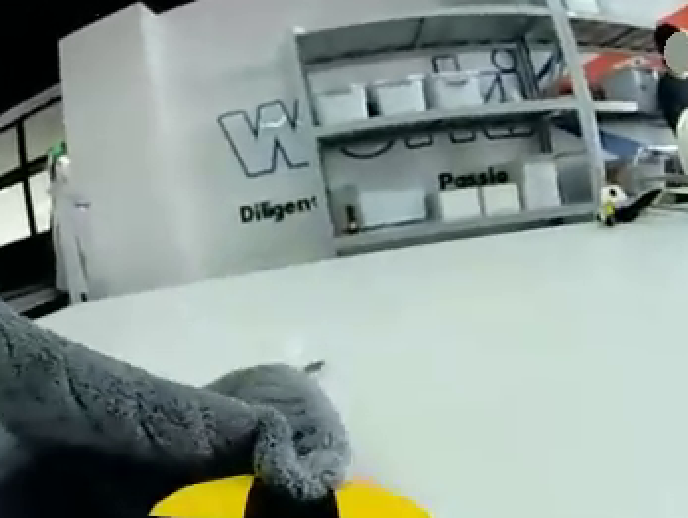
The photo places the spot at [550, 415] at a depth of 20 cm.
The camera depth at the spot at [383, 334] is 39 cm.
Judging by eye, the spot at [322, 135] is 202 cm from the camera.
